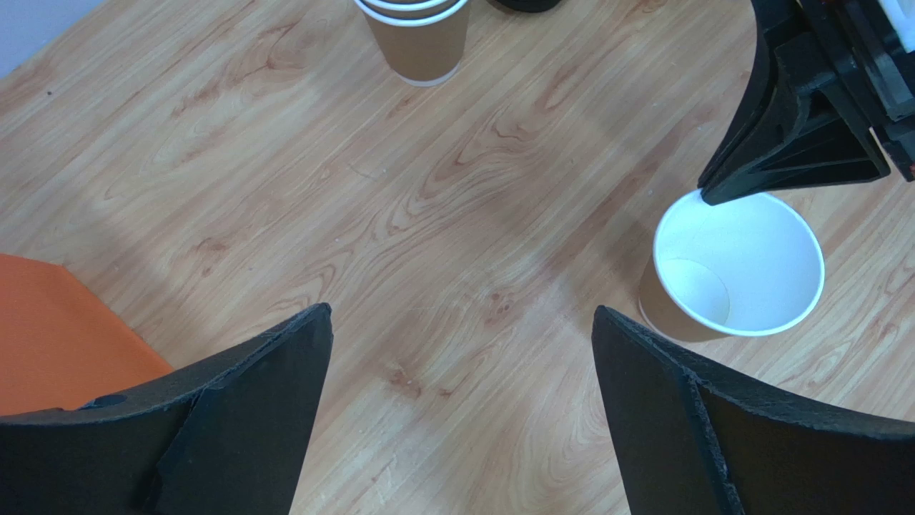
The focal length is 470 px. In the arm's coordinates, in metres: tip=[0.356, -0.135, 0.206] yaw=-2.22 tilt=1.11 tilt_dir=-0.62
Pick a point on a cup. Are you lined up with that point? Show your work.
Cup: pixel (735, 270)
Going straight down, the gripper lands at: (475, 350)
Error right in the image ≈ 0.173 m
Error up in the image ≈ 0.052 m
Image right, in the arm's axes = (cos(yaw), sin(yaw)) = (cos(-2.22), sin(-2.22)) = (-0.605, -0.797)
Image up, in the arm's axes = (-sin(yaw), cos(yaw)) = (0.797, -0.605)
Move = error right * image right + error up * image up = 0.173 * (-0.605, -0.797) + 0.052 * (0.797, -0.605) = (-0.063, -0.169) m
Goal = tip + move = (0.356, -0.135) + (-0.063, -0.169) = (0.293, -0.304) m
Distance to move = sqrt((-0.063)^2 + (-0.169)^2) = 0.180 m
Lined up (within 0.02 m)? 0.180 >= 0.02, so no
